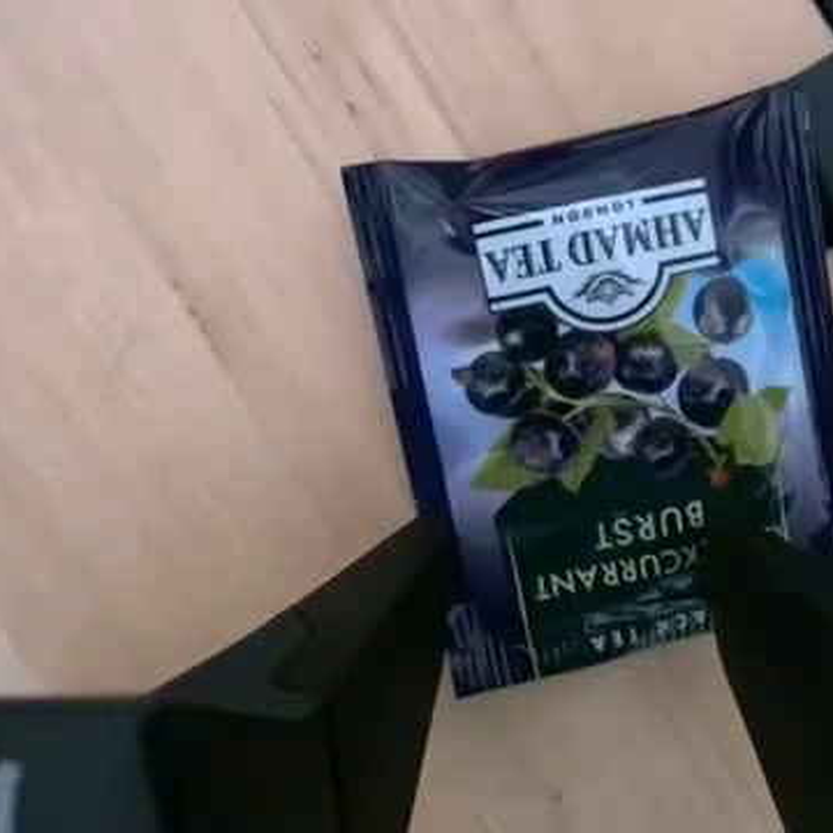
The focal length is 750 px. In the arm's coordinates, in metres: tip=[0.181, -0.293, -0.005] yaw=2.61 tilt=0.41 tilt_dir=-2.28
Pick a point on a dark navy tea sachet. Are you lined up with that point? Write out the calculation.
Dark navy tea sachet: at (612, 396)
Spot straight below the gripper: (582, 553)
Offset right in the picture ~ 0.003 m
Offset up in the picture ~ 0.022 m
Picture right, in the arm's axes = (cos(yaw), sin(yaw)) = (cos(2.61), sin(2.61)) = (-0.862, 0.507)
Picture up, in the arm's axes = (-sin(yaw), cos(yaw)) = (-0.507, -0.862)
Move = offset right * picture right + offset up * picture up = 0.003 * (-0.862, 0.507) + 0.022 * (-0.507, -0.862) = (-0.014, -0.017) m
Goal = tip + move = (0.181, -0.293) + (-0.014, -0.017) = (0.167, -0.310) m
Distance to move = sqrt((-0.014)**2 + (-0.017)**2) = 0.022 m
Lined up (within 0.02 m)? 0.022 >= 0.02, so no
